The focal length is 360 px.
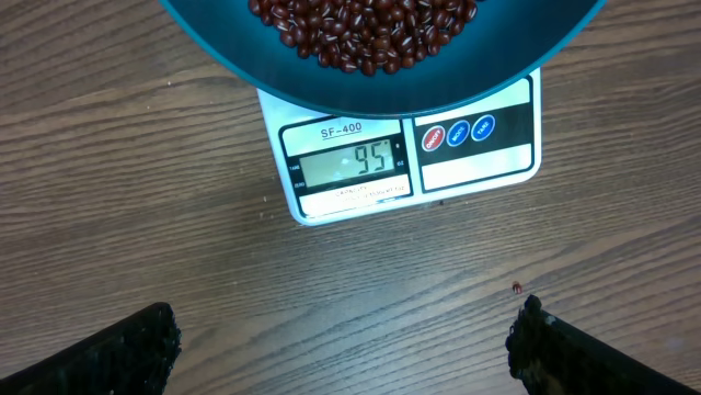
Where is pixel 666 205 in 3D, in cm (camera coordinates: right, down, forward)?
(21.0, 0.5, 23.5)

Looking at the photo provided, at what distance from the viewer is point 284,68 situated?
146 mm

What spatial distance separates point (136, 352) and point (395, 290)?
0.184 meters

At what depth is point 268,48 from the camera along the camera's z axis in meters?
0.152

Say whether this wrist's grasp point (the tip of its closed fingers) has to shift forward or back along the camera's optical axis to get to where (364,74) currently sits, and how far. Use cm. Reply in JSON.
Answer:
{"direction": "forward", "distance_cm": 7.1}

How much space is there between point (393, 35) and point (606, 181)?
0.174 m

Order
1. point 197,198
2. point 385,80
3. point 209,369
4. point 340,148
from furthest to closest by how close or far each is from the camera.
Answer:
point 209,369 → point 197,198 → point 340,148 → point 385,80

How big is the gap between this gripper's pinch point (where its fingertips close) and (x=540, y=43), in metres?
0.112

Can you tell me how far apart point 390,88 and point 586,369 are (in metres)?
0.123

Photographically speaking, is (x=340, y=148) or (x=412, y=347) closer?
(x=340, y=148)

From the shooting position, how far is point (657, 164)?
0.229 meters

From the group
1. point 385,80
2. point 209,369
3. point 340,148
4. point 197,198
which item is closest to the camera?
point 385,80

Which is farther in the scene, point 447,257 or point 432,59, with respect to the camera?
point 447,257

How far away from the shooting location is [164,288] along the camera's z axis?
0.238 m

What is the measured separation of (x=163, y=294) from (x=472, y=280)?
0.210 meters

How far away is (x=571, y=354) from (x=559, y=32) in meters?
0.100

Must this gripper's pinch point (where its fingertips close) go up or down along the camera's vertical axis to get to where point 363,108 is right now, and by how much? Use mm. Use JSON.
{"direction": "up", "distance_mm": 65}

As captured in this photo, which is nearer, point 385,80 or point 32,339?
point 385,80

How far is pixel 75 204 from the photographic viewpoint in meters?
0.223

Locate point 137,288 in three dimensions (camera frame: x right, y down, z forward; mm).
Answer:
(-144, 60, 237)

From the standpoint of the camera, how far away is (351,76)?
16.4 centimetres

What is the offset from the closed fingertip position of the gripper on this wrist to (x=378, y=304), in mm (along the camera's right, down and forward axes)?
(19, 39, 150)

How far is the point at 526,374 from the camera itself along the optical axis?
0.306 feet

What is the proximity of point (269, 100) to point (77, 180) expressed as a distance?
0.448ft

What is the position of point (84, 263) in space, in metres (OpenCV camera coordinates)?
(-0.176, 0.043, 0.232)

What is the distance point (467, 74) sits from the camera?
0.141 meters

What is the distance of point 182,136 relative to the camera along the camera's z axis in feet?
0.708
